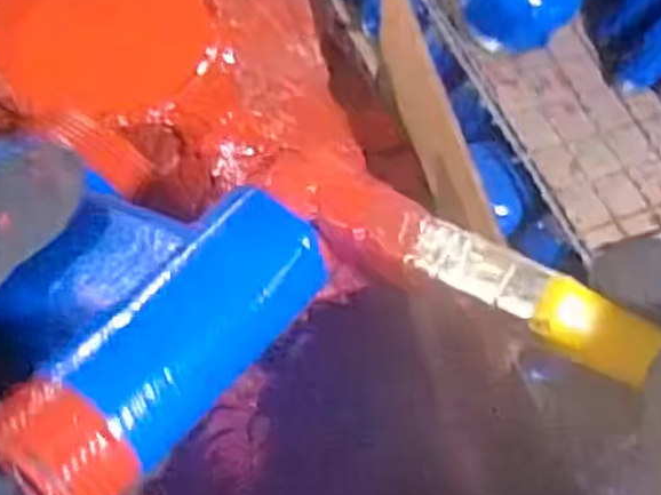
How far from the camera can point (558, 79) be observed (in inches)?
27.86

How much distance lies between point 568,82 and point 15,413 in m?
0.62

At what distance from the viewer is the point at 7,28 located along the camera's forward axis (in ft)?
1.39

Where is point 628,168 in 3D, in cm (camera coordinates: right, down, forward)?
(22.2, -6.0, 68.9)

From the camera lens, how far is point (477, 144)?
2.333ft

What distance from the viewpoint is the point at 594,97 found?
70.7 centimetres

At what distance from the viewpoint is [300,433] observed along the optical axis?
27.75 inches

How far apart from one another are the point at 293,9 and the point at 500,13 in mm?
175

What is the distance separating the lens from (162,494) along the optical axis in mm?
692

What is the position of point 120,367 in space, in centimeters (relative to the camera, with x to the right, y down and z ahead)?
(-4.3, 2.5, 17.3)

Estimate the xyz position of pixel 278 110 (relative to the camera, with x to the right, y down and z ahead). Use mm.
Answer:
(-31, -79, 495)

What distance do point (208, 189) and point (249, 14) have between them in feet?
0.52

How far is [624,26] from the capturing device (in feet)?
2.32

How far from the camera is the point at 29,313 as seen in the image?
0.21 meters

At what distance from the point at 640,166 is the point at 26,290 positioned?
1.898ft

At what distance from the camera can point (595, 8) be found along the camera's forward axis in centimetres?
71.7

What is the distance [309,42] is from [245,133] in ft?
0.40
